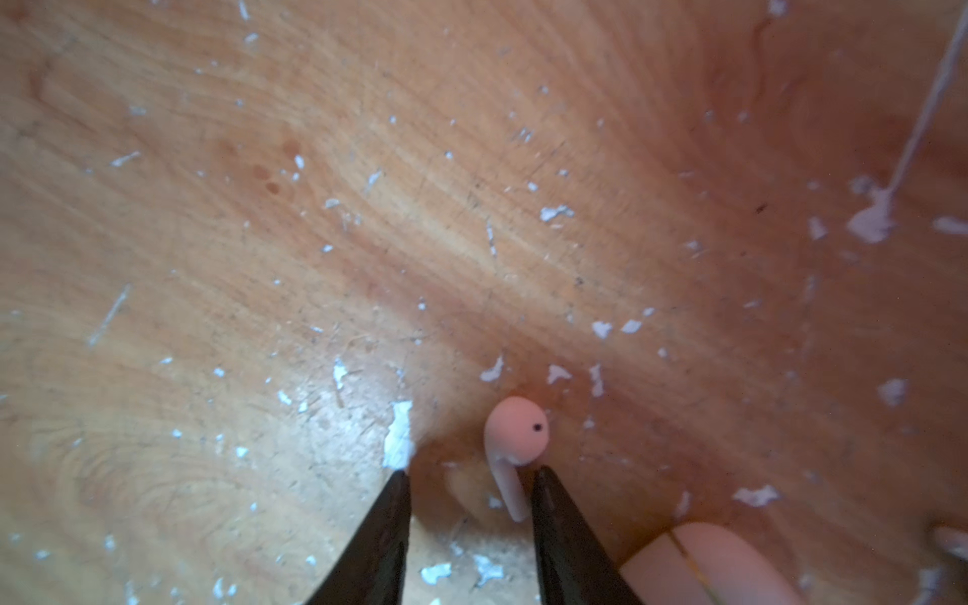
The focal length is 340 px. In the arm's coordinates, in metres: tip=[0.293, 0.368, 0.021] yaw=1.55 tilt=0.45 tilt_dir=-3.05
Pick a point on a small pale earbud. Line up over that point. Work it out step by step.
Small pale earbud: pixel (516, 427)
Spot straight below the gripper: (476, 481)
Error right in the picture ≈ 0.011 m
Error up in the picture ≈ 0.017 m
Picture right, in the arm's axes = (cos(yaw), sin(yaw)) = (cos(1.55), sin(1.55)) = (0.021, 1.000)
Picture up, in the arm's axes = (-sin(yaw), cos(yaw)) = (-1.000, 0.021)
Move = error right × picture right + error up × picture up = 0.011 × (0.021, 1.000) + 0.017 × (-1.000, 0.021) = (-0.017, 0.011) m
New position = tip + move = (0.293, 0.368) + (-0.017, 0.011) = (0.276, 0.379) m
Distance to move = √((-0.017)² + 0.011²) = 0.02025 m
Lined up already (within 0.02 m)? 0.02025 ≥ 0.02, so no
